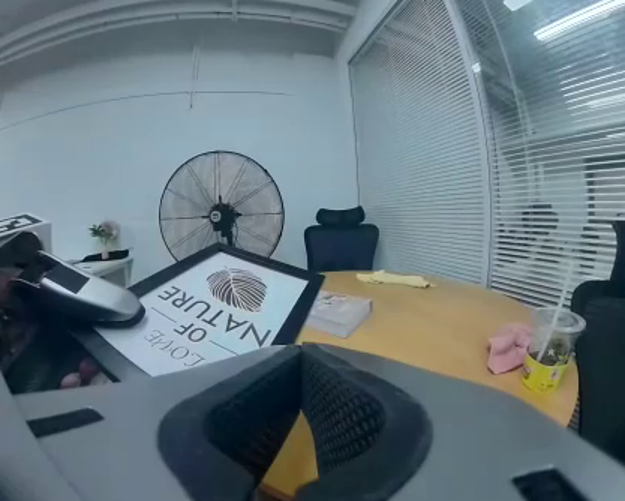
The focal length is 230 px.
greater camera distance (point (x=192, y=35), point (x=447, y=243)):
Point (x=192, y=35).
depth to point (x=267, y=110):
173 cm.
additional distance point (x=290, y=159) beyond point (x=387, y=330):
127 cm.
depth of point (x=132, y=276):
161 cm.
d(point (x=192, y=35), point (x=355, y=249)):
246 cm.
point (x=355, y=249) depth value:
152 cm.
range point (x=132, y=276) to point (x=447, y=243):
225 cm.
